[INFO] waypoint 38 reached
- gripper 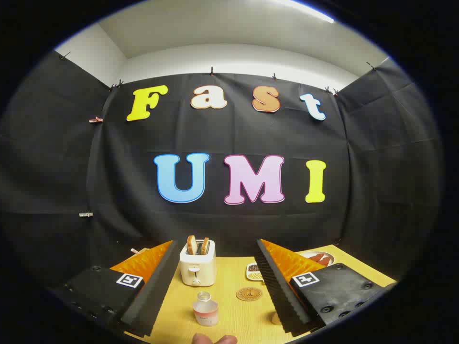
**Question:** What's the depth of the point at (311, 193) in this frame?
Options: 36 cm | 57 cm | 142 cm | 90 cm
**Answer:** 90 cm

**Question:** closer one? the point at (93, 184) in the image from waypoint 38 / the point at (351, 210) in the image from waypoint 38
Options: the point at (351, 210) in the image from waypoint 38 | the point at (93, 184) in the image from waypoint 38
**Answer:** the point at (93, 184) in the image from waypoint 38

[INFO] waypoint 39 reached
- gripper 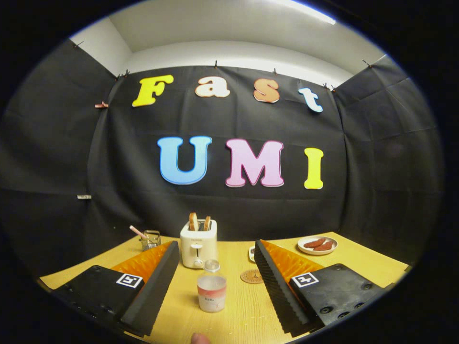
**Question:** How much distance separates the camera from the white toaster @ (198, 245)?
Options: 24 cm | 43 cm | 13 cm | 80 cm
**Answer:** 43 cm

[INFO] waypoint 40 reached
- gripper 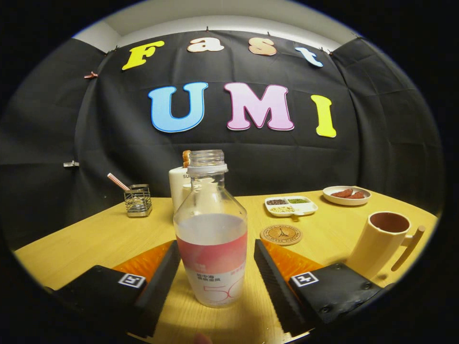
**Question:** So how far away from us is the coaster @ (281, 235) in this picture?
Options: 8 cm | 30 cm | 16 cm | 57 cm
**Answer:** 30 cm

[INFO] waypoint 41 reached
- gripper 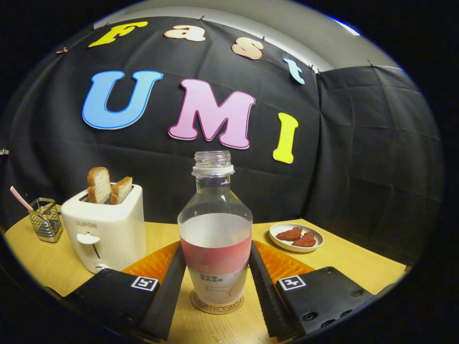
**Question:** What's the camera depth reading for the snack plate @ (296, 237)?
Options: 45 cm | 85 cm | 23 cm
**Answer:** 45 cm

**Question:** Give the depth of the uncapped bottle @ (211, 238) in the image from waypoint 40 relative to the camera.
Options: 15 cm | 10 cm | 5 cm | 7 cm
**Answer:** 10 cm

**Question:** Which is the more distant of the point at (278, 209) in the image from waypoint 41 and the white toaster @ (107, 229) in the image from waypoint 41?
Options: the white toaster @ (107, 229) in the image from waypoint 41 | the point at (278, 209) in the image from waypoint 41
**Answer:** the point at (278, 209) in the image from waypoint 41

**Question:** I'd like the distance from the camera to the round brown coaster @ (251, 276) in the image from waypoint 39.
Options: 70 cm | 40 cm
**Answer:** 40 cm

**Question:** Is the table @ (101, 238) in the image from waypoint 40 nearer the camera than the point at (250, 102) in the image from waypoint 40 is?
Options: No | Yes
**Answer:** Yes

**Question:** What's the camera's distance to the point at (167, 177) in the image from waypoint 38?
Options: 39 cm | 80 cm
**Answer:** 80 cm

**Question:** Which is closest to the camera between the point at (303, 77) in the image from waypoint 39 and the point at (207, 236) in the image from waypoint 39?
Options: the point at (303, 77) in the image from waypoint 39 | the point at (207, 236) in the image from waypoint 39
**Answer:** the point at (207, 236) in the image from waypoint 39

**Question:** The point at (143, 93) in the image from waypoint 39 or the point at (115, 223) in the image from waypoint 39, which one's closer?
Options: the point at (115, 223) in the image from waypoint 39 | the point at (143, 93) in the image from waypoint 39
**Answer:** the point at (115, 223) in the image from waypoint 39

